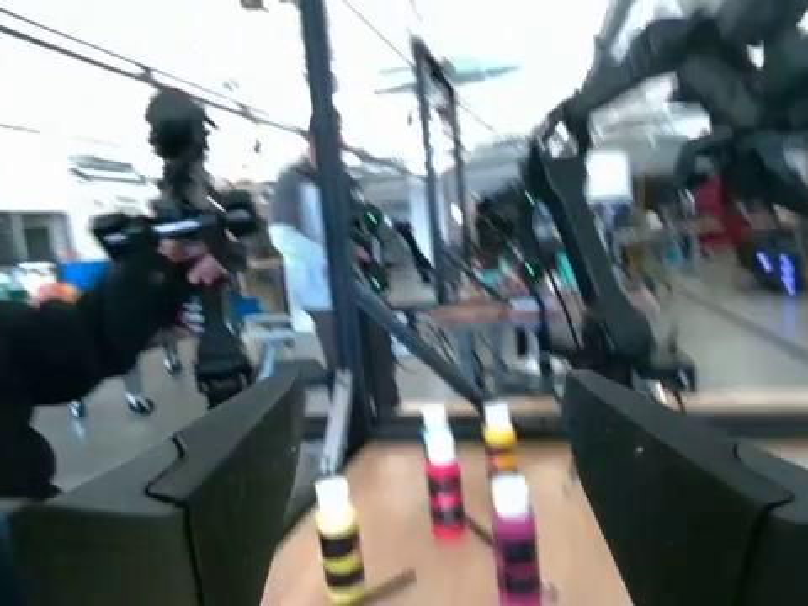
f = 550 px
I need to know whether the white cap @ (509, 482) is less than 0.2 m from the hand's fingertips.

nope

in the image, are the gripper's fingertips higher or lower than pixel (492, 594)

higher

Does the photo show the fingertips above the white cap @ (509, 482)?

yep

